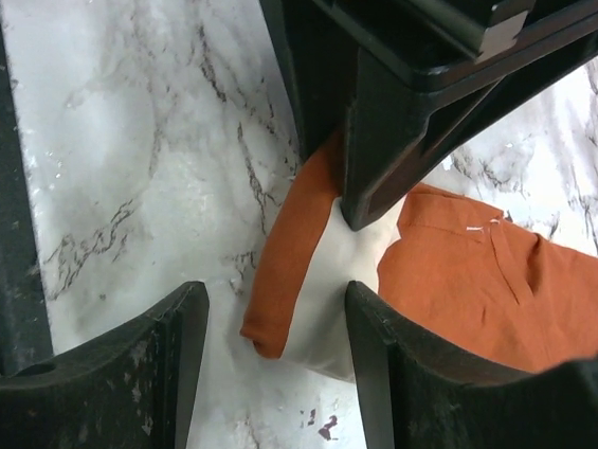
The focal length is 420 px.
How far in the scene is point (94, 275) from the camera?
0.141 m

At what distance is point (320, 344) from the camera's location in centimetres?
14.7

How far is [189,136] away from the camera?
15.7 centimetres

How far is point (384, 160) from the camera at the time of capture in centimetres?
10.5

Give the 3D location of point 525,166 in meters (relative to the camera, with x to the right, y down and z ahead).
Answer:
(0.121, -0.031, 0.223)

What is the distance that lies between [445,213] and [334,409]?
9.7 centimetres

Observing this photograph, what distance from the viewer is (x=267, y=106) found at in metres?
0.170

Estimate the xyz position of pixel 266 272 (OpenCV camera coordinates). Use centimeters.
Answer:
(-1.1, 1.7, 14.2)

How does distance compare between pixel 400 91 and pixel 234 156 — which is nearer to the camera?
pixel 400 91

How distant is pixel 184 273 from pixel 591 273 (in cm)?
21.3

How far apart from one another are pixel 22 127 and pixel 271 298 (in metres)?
0.101

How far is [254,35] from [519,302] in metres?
0.169

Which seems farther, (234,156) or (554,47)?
(234,156)

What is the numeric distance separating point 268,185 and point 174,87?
0.051 meters

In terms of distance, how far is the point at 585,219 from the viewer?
23.7 centimetres

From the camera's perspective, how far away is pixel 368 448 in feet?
0.353

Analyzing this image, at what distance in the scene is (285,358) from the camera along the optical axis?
14.6 centimetres

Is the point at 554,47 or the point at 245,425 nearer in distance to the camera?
the point at 554,47

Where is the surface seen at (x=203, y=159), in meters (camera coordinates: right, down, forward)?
(-0.036, -0.025, 0.159)

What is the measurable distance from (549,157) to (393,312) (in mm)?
178

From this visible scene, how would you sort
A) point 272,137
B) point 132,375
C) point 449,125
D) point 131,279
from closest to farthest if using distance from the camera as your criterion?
1. point 132,375
2. point 449,125
3. point 131,279
4. point 272,137

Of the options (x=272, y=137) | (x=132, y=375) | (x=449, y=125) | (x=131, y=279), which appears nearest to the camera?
(x=132, y=375)

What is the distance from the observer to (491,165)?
213mm
